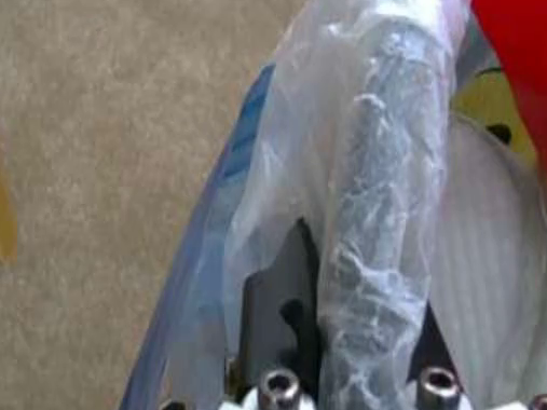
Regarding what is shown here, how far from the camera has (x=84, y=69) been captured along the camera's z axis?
0.67m

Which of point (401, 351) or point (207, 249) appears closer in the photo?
point (401, 351)

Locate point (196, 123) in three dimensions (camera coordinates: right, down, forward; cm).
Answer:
(-9.4, -7.4, 65.3)

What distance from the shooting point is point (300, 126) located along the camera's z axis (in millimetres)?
124

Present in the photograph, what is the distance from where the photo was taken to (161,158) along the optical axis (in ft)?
2.02

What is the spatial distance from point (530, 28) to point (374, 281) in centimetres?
5.3

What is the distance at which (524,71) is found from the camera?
0.12 metres

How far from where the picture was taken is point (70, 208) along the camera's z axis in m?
0.56

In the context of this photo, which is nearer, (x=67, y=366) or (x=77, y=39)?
(x=67, y=366)

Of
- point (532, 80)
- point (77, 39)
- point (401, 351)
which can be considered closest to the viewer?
point (401, 351)

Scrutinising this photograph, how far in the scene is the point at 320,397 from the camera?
3.73 inches

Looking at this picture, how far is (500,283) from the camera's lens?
5.15 inches

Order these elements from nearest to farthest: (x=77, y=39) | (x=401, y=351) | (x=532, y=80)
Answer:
(x=401, y=351), (x=532, y=80), (x=77, y=39)

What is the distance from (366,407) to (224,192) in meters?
0.07

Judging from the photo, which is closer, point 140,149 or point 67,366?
point 67,366

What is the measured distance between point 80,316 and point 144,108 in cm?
22.9

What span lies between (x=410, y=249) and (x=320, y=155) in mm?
30

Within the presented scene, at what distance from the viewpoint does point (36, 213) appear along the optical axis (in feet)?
1.80

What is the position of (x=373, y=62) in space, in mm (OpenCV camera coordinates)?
(19, -21, 104)

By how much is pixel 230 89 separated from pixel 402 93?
60.6 centimetres

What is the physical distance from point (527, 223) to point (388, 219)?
0.192 ft

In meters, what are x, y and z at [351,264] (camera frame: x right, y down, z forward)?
(0.014, 0.008, 0.096)

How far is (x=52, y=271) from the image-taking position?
1.695ft
